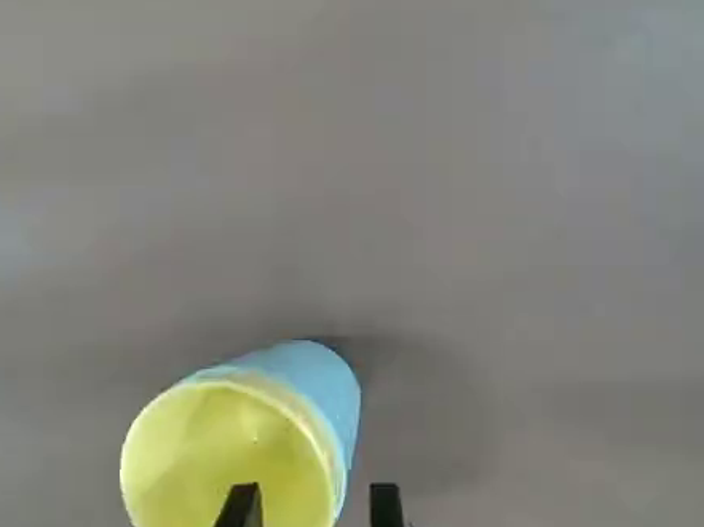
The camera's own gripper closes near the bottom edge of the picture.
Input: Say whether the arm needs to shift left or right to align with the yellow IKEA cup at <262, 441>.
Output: left
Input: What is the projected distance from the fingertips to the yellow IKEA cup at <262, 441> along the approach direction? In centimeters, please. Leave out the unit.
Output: 7.4
